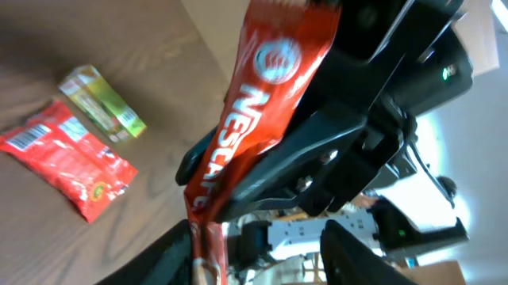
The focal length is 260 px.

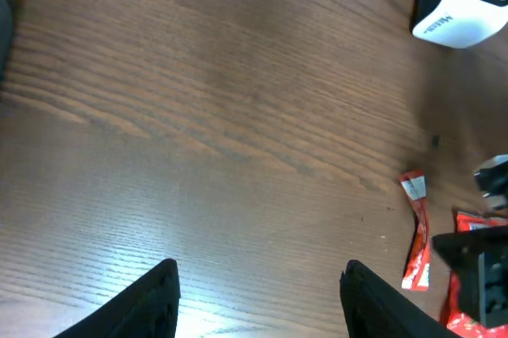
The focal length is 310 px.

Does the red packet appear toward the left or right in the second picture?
right
